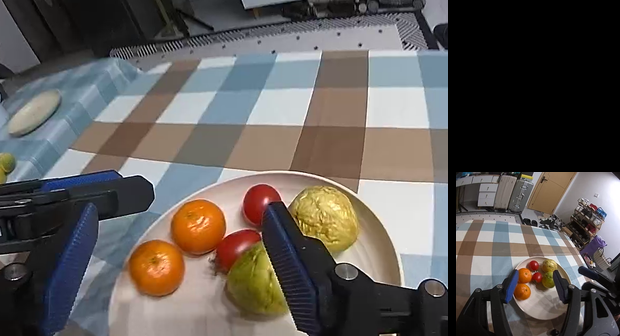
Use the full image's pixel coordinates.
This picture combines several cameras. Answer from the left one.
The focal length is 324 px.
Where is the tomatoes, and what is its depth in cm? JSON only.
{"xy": [257, 202], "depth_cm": 23.1}
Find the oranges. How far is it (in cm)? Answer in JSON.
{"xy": [198, 226], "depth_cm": 22.7}
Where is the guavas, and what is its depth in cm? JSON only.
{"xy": [324, 217], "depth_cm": 17.7}
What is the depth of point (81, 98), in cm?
85.9
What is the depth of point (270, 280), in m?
0.160
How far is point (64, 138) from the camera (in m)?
0.792
